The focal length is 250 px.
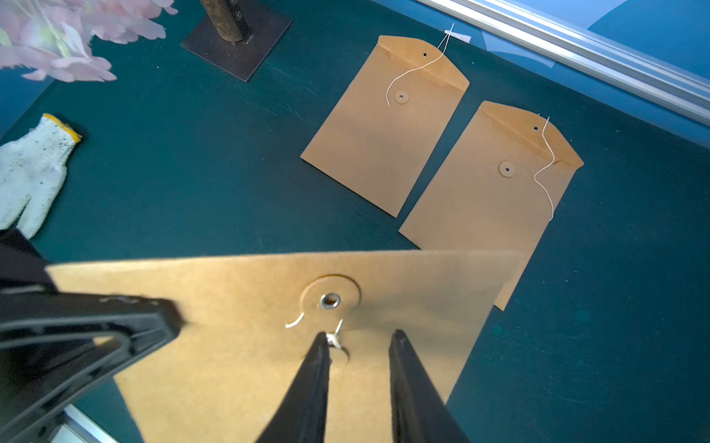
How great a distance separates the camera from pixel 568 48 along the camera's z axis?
1.193 ft

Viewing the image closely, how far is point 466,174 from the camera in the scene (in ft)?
1.266

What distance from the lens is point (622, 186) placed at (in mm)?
384

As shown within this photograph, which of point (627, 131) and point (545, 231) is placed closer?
point (545, 231)

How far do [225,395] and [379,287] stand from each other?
92 mm

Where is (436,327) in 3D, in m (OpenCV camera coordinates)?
(0.038, 0.053, 0.118)

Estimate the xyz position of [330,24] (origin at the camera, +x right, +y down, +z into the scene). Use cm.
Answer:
(-4.8, -31.6, 46.1)

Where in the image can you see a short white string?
(334, 339)

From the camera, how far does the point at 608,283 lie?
348 millimetres

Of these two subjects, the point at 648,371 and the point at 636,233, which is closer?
the point at 648,371

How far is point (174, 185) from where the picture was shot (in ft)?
1.264

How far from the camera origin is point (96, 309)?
3.38 inches

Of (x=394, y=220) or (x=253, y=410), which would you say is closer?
(x=253, y=410)

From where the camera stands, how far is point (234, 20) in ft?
1.340

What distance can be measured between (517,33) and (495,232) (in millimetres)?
286

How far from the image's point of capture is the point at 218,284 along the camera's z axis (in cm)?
9.3

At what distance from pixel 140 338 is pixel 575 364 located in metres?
0.456

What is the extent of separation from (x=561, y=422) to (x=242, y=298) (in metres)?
0.425
